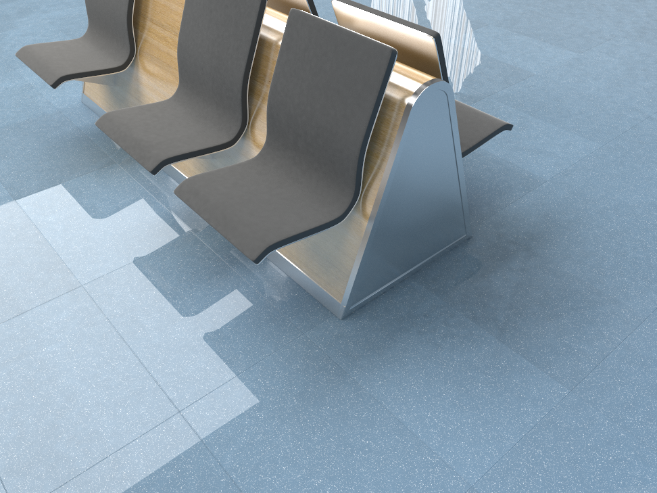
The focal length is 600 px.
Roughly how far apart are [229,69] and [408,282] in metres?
1.07

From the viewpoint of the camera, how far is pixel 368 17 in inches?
80.3

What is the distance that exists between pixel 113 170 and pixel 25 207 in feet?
1.43

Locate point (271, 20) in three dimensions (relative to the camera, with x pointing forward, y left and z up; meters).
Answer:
(2.26, 0.22, 0.85)

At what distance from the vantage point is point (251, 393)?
1.90 meters

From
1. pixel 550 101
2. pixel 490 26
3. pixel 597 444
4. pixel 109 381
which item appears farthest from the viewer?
pixel 490 26

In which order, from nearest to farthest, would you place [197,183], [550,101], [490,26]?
[197,183]
[550,101]
[490,26]

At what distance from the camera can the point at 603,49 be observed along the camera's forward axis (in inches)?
160

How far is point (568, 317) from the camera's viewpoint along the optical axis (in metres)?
2.15

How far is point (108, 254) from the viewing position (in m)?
2.42

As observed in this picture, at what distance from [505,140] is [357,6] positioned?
137cm

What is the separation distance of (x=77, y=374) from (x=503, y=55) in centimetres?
330

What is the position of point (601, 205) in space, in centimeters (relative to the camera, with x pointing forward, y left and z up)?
(268, -122, 18)

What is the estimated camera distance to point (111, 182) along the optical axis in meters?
2.82

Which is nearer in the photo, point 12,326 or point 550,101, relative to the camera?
point 12,326

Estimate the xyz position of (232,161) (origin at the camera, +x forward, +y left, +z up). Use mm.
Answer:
(2490, 401, 354)

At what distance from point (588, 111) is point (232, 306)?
237 centimetres

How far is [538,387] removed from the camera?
75.5 inches

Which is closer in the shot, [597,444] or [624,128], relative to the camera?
[597,444]

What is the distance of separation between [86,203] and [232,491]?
1590mm

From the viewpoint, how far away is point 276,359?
6.58 ft

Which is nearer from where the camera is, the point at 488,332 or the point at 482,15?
the point at 488,332

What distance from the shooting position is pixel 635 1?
4.83 meters
